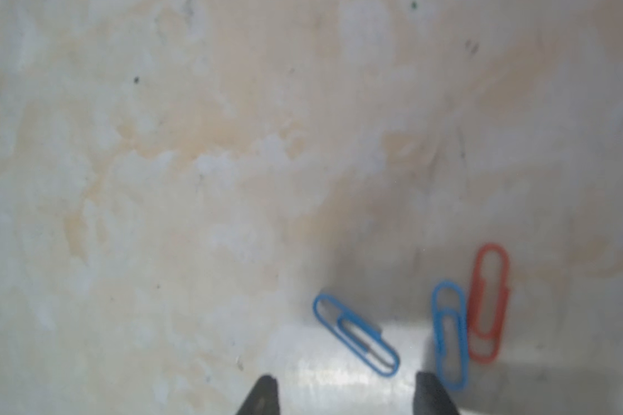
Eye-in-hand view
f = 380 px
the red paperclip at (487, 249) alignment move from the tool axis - Right 30 millimeters, up 35 millimeters
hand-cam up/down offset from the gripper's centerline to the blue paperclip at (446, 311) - Up 20 millimeters
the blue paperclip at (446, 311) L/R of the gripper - Right
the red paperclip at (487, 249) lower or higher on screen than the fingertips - Higher
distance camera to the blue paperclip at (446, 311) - 89 millimeters
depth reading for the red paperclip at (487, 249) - 84 millimeters
